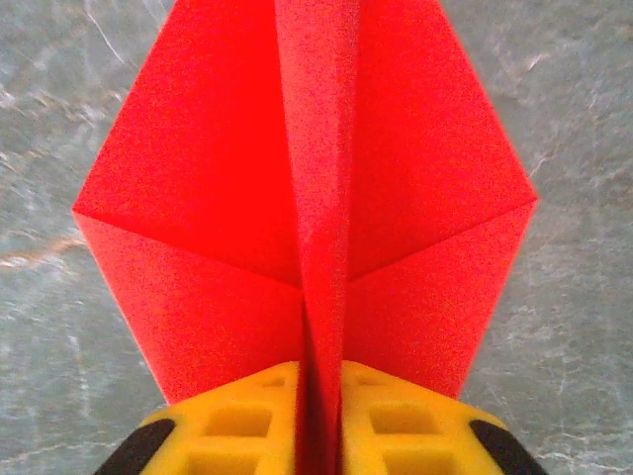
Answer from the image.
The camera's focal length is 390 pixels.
What is the distance between the camera and the point at [468, 344], in centimetres?
9.6 cm
Where along the depth axis is the point at [128, 139], counting from the camera, in centimetres?
9.8 cm
Report the depth value at the point at [14, 325]. Answer in centimetres.
10.6 cm
Need depth of the point at [436, 315] from the camera. Answer in centimetres.
9.5 cm
Say whether the point at [586, 113] is located less than 22 cm from the camera that shot this.
Yes
Is the camera more than 6 cm away from the point at [110, 124]?
Yes
In this picture, how far from the camera is the point at [51, 177], in centimetres?
10.8 cm
Report the point-to-point distance between the point at [468, 344] and the point at [110, 124]. Answer in centimetres.
11.3 cm
